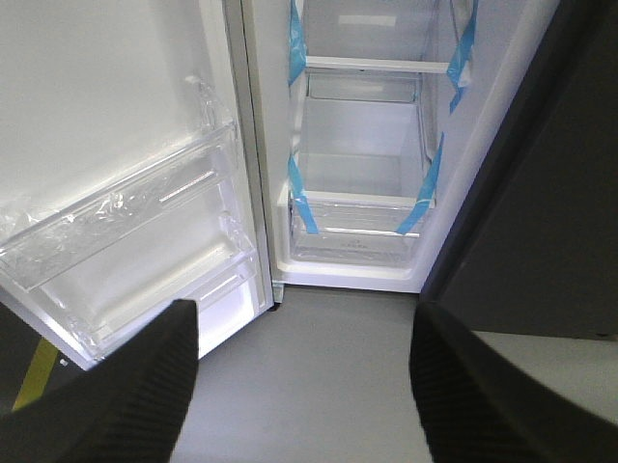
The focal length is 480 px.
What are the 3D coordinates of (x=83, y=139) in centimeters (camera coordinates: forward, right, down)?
(49.1, -22.8, -7.7)

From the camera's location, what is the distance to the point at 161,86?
511 mm

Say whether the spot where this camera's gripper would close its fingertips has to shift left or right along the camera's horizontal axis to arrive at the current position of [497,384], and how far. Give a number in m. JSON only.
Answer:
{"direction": "right", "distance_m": 0.032}

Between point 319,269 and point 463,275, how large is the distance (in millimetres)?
348

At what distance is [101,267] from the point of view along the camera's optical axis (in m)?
0.630

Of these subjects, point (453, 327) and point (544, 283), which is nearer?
point (453, 327)

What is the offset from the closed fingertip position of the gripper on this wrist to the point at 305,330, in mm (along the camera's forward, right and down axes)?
(1049, -5, 254)

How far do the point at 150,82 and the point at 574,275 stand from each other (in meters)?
0.811

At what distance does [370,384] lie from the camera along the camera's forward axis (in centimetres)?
108.9

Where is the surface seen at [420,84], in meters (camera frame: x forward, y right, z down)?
(1.137, 0.267, -0.309)

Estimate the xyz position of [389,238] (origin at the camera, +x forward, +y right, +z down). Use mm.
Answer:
(1044, 179, 53)

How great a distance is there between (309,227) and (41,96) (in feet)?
2.126

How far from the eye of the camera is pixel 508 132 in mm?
681

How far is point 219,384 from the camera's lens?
1.096 m

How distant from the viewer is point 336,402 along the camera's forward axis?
1067 mm

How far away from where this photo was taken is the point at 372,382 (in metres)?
1.090

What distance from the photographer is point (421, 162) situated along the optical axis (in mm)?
1030

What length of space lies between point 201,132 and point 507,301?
29.96 inches

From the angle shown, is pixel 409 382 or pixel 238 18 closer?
pixel 238 18

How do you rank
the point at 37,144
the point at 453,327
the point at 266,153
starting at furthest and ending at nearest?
the point at 266,153, the point at 37,144, the point at 453,327

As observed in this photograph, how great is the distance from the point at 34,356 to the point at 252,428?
21.94 inches

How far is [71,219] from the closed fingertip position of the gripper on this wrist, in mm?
408

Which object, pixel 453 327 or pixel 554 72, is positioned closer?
pixel 453 327

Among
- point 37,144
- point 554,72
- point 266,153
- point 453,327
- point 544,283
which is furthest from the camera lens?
point 544,283

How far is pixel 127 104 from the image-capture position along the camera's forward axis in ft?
1.638

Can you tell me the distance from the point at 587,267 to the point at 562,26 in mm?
499

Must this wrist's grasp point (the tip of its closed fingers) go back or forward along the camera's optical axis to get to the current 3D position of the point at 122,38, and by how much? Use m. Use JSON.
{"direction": "forward", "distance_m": 0.327}
